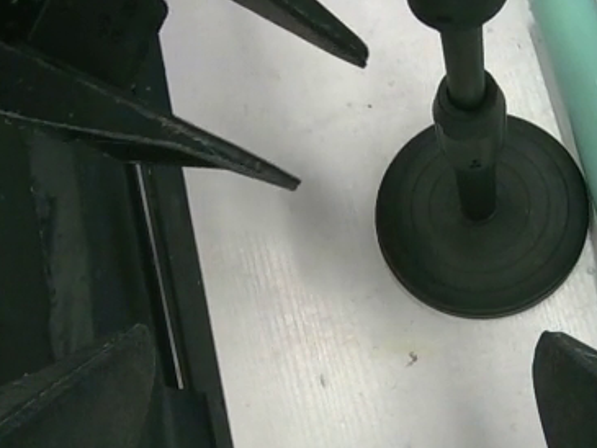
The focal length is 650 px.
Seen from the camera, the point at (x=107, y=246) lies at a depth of 40.0 cm.
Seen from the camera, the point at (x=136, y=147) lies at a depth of 22.4 cm.
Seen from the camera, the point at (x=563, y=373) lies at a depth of 12.4 cm.
